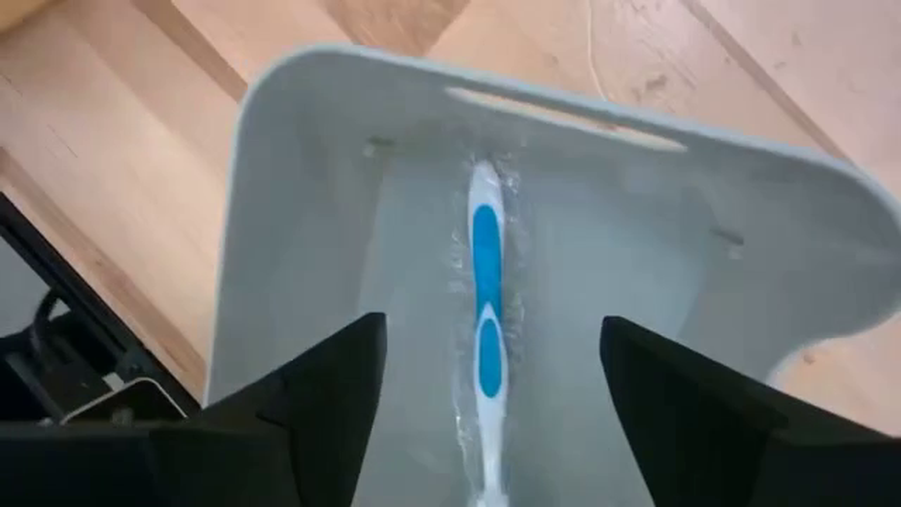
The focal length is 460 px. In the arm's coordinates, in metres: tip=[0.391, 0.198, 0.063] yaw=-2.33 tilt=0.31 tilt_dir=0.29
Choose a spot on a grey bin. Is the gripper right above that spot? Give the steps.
Grey bin: pixel (711, 233)
Going straight down, the gripper lands at: (528, 268)
Offset right in the picture ≈ 0.063 m
Offset up in the picture ≈ 0.017 m
Picture right, in the arm's axes = (cos(yaw), sin(yaw)) = (cos(-2.33), sin(-2.33)) = (-0.688, -0.725)
Picture up, in the arm's axes = (-sin(yaw), cos(yaw)) = (0.725, -0.688)
Move = offset right × picture right + offset up × picture up = 0.063 × (-0.688, -0.725) + 0.017 × (0.725, -0.688) = (-0.031, -0.057) m
New position = tip + move = (0.391, 0.198) + (-0.031, -0.057) = (0.360, 0.141) m
Distance to move = √((-0.031)² + (-0.057)²) = 0.065 m
Lined up (within 0.02 m)? 0.065 ≥ 0.02, so no
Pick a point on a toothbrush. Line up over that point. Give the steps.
Toothbrush: pixel (486, 203)
Going straight down, the gripper lands at: (528, 268)
Offset right in the picture ≈ -0.016 m
Offset up in the picture ≈ 0.025 m
Picture right, in the arm's axes = (cos(yaw), sin(yaw)) = (cos(-2.33), sin(-2.33)) = (-0.688, -0.725)
Picture up, in the arm's axes = (-sin(yaw), cos(yaw)) = (0.725, -0.688)
Move = offset right × picture right + offset up × picture up = -0.016 × (-0.688, -0.725) + 0.025 × (0.725, -0.688) = (0.029, -0.006) m
New position = tip + move = (0.391, 0.198) + (0.029, -0.006) = (0.420, 0.192) m
Distance to move = √(0.029² + (-0.006)²) = 0.030 m
Lined up before the move (within 0.02 m)? 0.030 ≥ 0.02, so no
